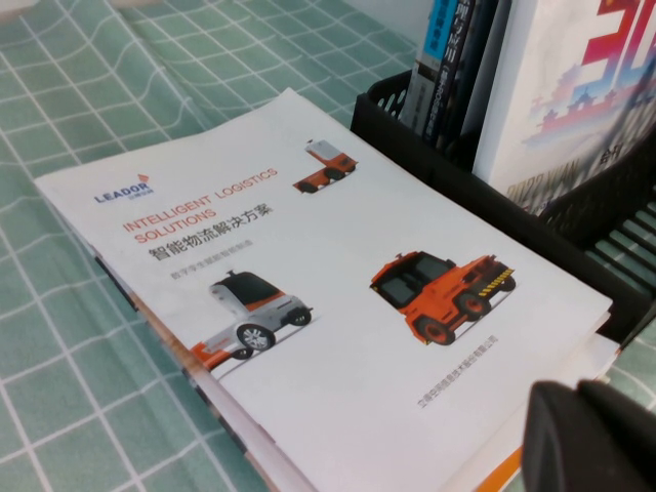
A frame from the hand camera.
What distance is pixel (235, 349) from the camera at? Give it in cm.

It's about 33.1 cm away.

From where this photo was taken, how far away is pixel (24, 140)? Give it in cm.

54.4 cm from the camera.

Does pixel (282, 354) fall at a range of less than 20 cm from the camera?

nope

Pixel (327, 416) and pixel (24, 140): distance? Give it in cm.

Around 39.3 cm.

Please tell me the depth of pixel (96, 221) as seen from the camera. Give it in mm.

378 mm from the camera.

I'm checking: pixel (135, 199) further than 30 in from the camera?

nope

